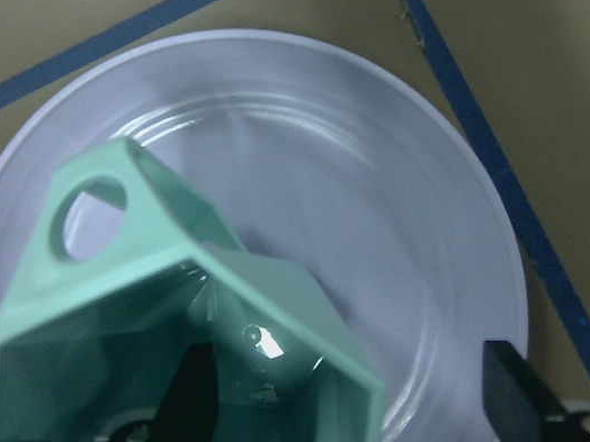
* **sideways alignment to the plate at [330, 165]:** 0.4 cm to the left.
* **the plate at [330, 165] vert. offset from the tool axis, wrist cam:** 5.6 cm up.
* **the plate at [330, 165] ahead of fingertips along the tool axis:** 4.5 cm.
